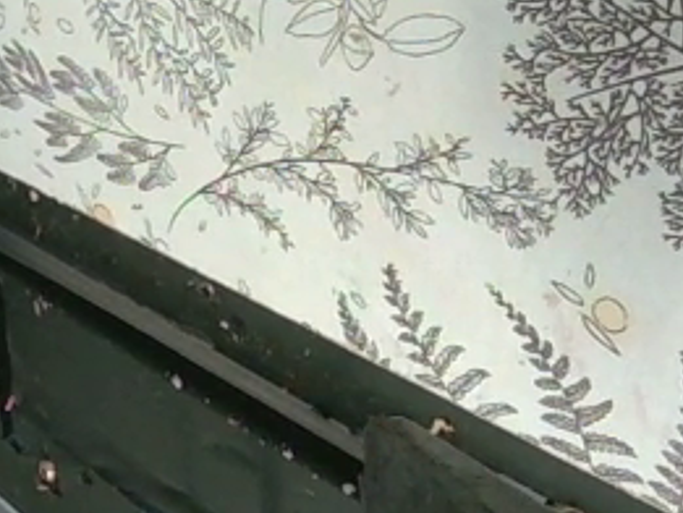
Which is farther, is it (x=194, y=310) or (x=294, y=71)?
(x=194, y=310)

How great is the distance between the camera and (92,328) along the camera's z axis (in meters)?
0.380

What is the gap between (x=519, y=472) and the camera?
0.927 ft

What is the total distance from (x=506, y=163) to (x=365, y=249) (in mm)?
48

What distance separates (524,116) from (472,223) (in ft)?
0.093

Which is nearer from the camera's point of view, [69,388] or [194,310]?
[194,310]

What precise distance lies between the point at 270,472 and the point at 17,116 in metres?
0.147

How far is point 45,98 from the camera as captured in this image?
1.160 ft

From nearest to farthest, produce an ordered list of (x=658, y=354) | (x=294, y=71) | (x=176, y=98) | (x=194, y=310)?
(x=658, y=354) → (x=294, y=71) → (x=176, y=98) → (x=194, y=310)

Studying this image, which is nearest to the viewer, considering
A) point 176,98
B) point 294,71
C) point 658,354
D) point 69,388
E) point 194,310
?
point 658,354

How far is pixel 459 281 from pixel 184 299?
0.382 feet

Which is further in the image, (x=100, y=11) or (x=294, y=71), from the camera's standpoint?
(x=100, y=11)

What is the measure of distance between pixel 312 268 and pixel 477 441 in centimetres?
5.9

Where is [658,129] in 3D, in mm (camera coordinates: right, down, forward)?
(54, -22, 216)

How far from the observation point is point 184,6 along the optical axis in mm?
293

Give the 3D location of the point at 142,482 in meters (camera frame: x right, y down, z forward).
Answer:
(-0.070, 0.079, 0.387)

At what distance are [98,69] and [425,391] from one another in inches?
5.19

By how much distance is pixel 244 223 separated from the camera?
30.5 centimetres

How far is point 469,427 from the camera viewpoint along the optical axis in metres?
0.290

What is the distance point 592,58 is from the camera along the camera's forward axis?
22.0 cm

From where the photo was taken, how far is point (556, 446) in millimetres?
256

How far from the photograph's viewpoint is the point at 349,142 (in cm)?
26.8

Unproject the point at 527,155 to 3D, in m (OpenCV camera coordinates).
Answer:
(0.035, -0.020, 0.237)
